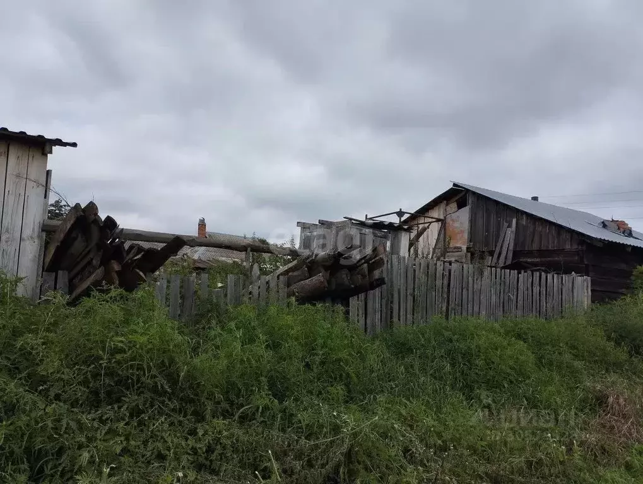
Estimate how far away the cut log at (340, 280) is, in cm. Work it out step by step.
Endpoints: (330, 279), (350, 279)
Actual size ~ 24.4 cm
Size in the image = 350 - 330 = 20 px
Focal length ~ 480 px
Depth = focal length * actual size / size in the image = 480 * 24.4 / 20 = 585.6 cm
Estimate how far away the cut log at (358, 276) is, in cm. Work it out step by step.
Endpoints: (365, 264), (353, 285)
Actual size ~ 30.4 cm
Size in the image = sqrt((365 - 353)**2 + (285 - 264)**2) = 24 px
Depth = focal length * actual size / size in the image = 480 * 30.4 / 24 = 608.0 cm
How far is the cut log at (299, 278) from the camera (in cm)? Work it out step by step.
Endpoints: (286, 282), (308, 272)
Actual size ~ 29.6 cm
Size in the image = sqrt((308 - 286)**2 + (282 - 272)**2) = 24 px
Depth = focal length * actual size / size in the image = 480 * 29.6 / 24 = 592.0 cm
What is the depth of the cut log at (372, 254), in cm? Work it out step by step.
Endpoints: (357, 259), (385, 254)
Actual size ~ 36.1 cm
Size in the image = sqrt((385 - 357)**2 + (259 - 254)**2) = 28 px
Depth = focal length * actual size / size in the image = 480 * 36.1 / 28 = 618.9 cm
